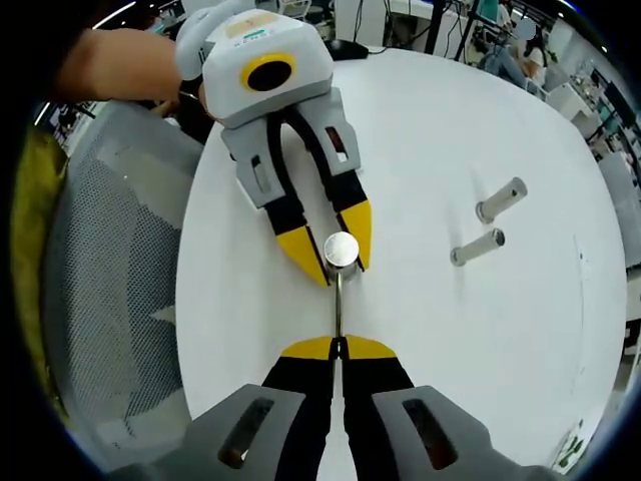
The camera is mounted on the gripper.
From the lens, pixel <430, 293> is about 6.6in away.
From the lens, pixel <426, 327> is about 6.3in away.
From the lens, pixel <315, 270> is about 5.7in away.
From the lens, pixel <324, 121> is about 4.7in away.
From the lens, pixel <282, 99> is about 3.8in away.
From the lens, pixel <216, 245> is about 7.4in away.
